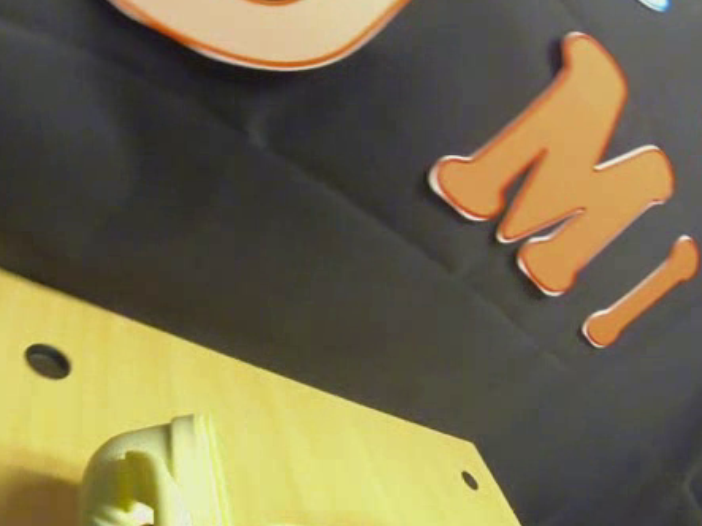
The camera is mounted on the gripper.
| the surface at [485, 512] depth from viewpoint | 34.6in |
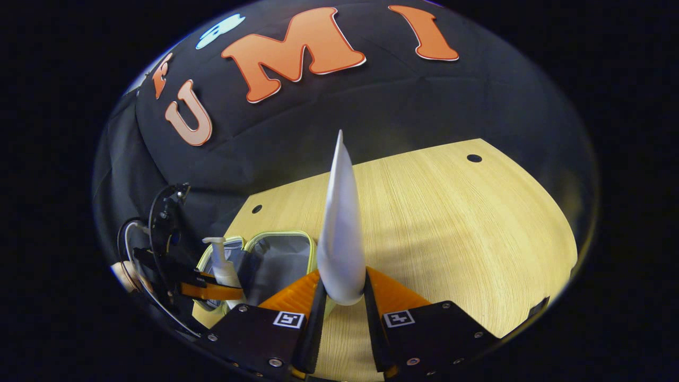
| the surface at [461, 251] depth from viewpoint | 10.1in |
